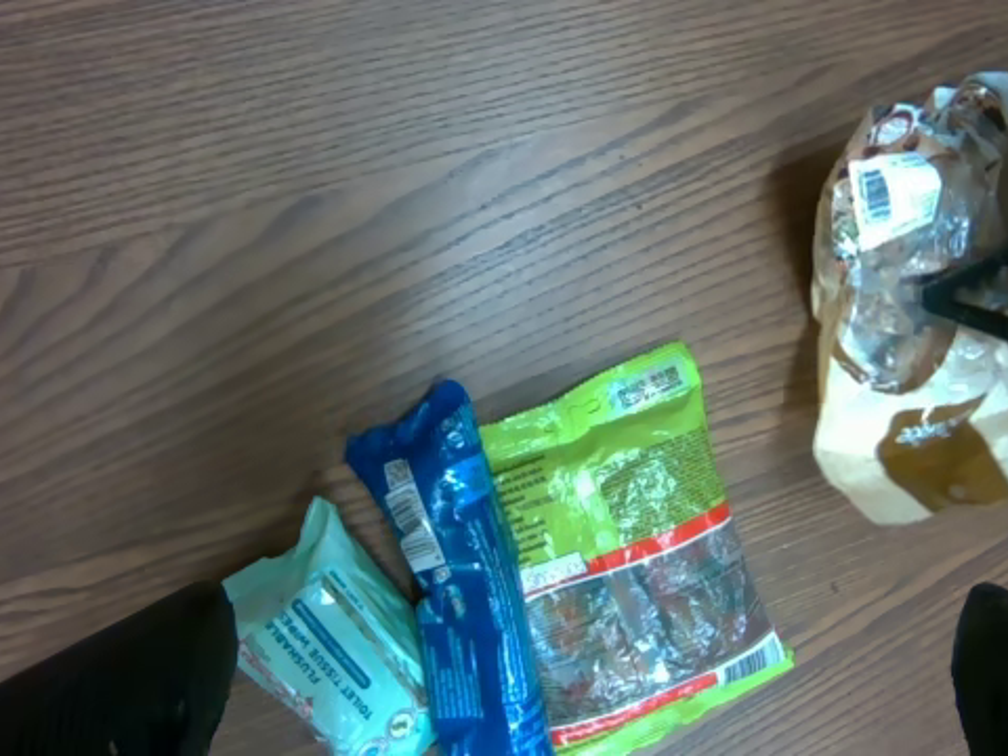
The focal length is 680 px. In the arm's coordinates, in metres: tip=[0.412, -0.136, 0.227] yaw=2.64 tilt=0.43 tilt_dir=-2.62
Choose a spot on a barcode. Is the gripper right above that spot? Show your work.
Barcode: at (891, 194)
Spot straight below the gripper: (470, 414)
Error right in the image ≈ 0.185 m
Error up in the image ≈ 0.099 m
Image right, in the arm's axes = (cos(yaw), sin(yaw)) = (cos(2.64), sin(2.64)) = (-0.877, 0.481)
Image up, in the arm's axes = (-sin(yaw), cos(yaw)) = (-0.481, -0.877)
Move = error right * image right + error up * image up = 0.185 * (-0.877, 0.481) + 0.099 * (-0.481, -0.877) = (-0.210, 0.002) m
Goal = tip + move = (0.412, -0.136) + (-0.210, 0.002) = (0.202, -0.134) m
Length of the move = sqrt((-0.210)^2 + 0.002^2) = 0.210 m
Lined up (within 0.02 m)? 0.210 >= 0.02, so no
